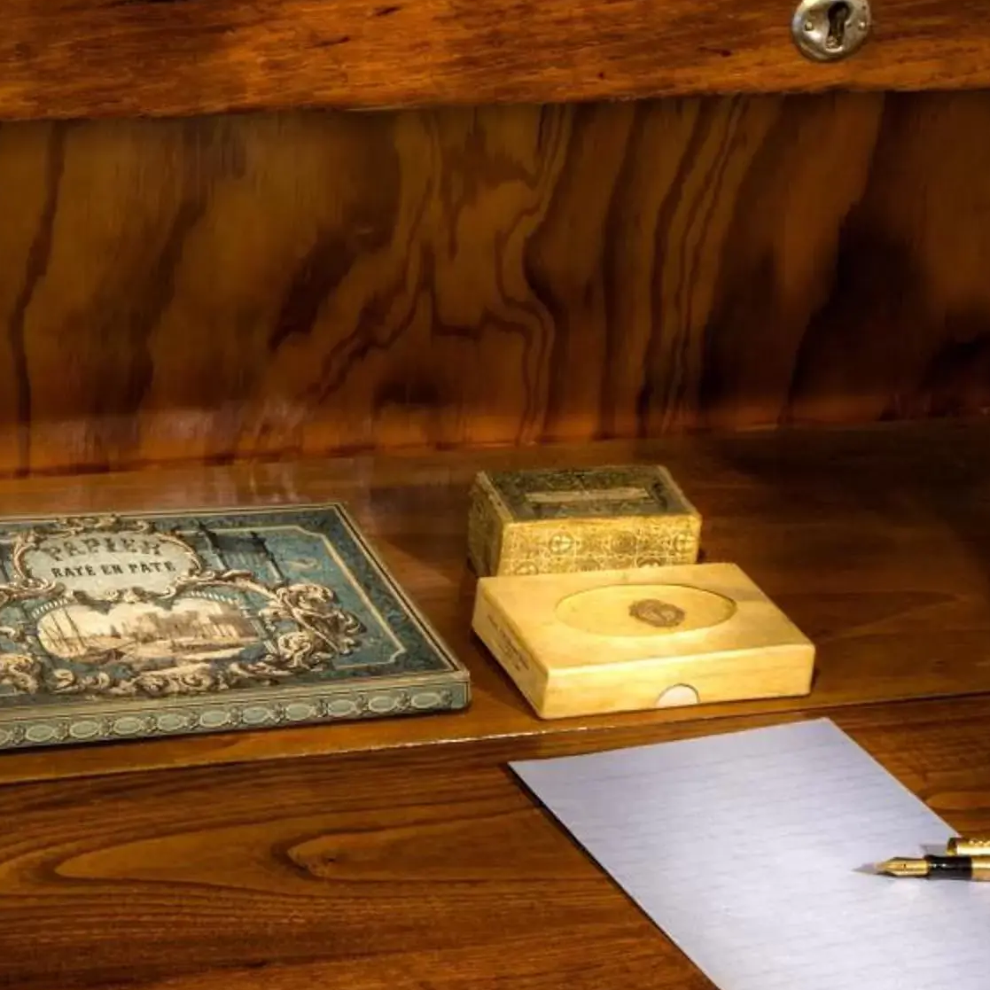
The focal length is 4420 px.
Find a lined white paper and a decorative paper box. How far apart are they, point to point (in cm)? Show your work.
Lined white paper: at (829, 913), depth ≈ 197.1 cm
Decorative paper box: at (641, 639), depth ≈ 213.1 cm
Difference across the image ≈ 15.1 cm
Depth difference = 213.1 − 197.1 = 16.0 cm
Straight-line distance = √(difference across the image² + depth difference²) = √(15.1² + 16.0²) = 22.0 cm
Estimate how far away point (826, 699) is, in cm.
216.0
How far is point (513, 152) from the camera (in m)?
2.361
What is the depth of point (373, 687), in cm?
208.9
